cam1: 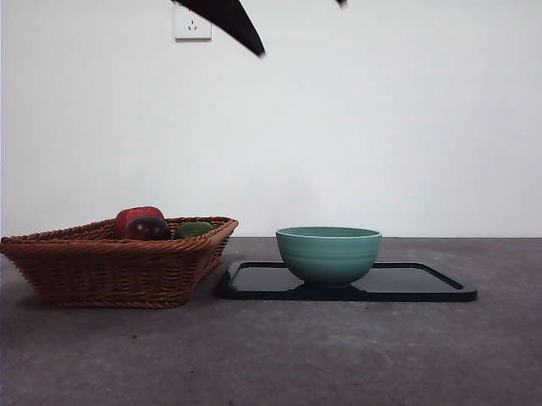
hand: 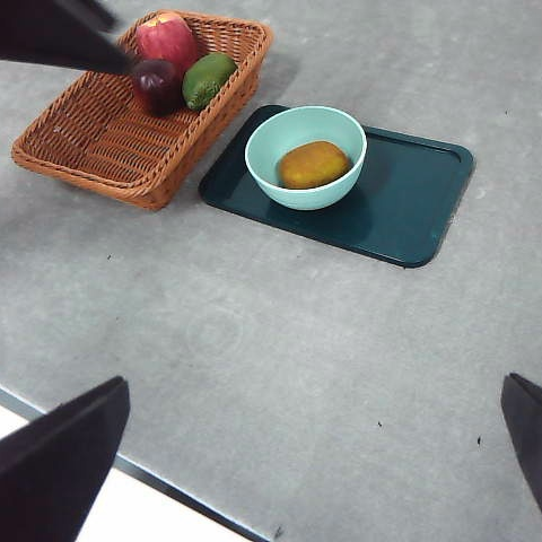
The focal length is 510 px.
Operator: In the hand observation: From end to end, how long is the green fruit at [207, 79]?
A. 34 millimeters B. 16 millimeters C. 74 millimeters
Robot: C.
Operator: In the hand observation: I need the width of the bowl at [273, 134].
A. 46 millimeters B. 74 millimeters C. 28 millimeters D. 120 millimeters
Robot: D.
